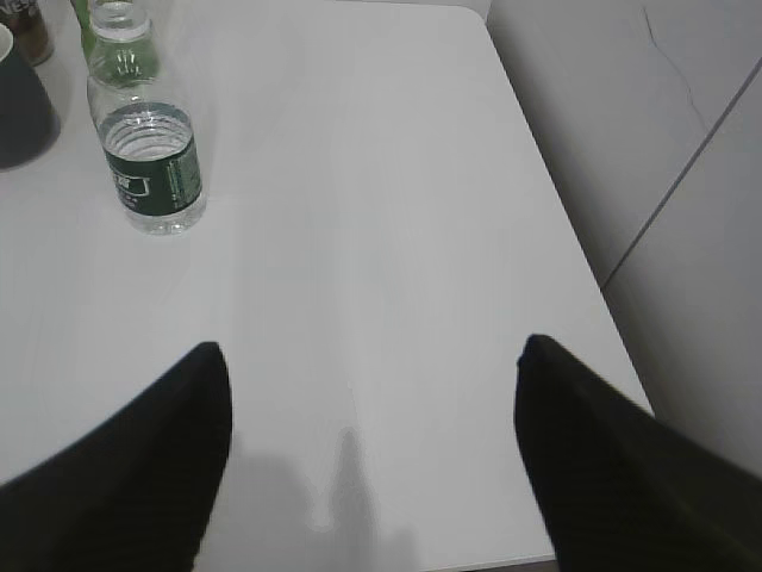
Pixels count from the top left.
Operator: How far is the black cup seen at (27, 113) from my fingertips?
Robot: Around 44.8 centimeters.
